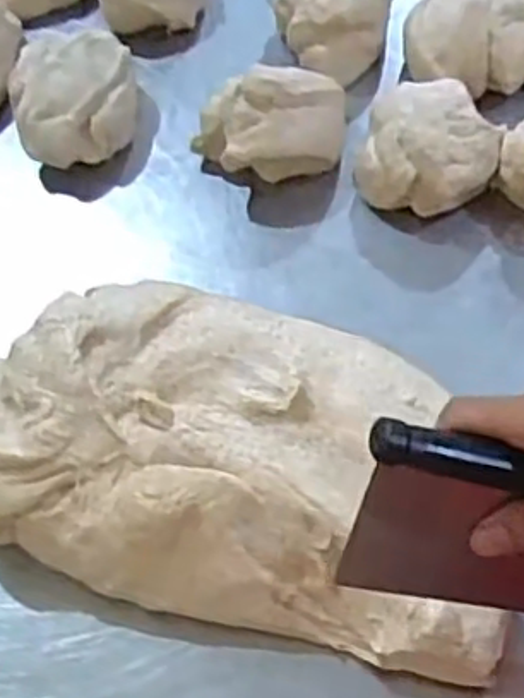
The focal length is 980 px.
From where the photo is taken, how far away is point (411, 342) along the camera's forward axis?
659 mm

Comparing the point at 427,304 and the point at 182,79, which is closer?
the point at 427,304

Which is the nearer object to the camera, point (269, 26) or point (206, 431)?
point (206, 431)

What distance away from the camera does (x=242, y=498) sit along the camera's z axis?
540 mm

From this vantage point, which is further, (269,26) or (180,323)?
(269,26)

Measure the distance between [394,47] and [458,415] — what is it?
1.472 ft

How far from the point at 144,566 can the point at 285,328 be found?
168 millimetres

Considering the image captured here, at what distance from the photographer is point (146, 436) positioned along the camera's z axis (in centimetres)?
55.8

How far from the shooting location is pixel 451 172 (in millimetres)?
670

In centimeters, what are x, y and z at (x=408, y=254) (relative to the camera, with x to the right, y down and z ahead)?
(10.2, -6.5, 68.9)

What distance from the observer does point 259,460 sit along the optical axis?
55.3cm

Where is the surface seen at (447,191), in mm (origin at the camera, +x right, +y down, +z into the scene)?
(127, -107, 677)

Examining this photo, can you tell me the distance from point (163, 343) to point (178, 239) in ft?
0.432

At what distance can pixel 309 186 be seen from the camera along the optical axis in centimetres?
71.6

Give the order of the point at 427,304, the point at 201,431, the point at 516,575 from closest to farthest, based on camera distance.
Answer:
the point at 516,575, the point at 201,431, the point at 427,304

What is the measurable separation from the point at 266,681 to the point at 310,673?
2.6 centimetres

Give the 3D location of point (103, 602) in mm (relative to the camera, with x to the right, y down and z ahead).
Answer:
(-94, 149, 568)

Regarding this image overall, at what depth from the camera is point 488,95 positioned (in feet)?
2.425

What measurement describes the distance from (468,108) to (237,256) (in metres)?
0.186

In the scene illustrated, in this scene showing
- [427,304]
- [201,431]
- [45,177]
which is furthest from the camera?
[45,177]

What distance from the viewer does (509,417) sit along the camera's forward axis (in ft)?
1.457

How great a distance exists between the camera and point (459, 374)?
0.651m

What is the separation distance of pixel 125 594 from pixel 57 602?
49mm
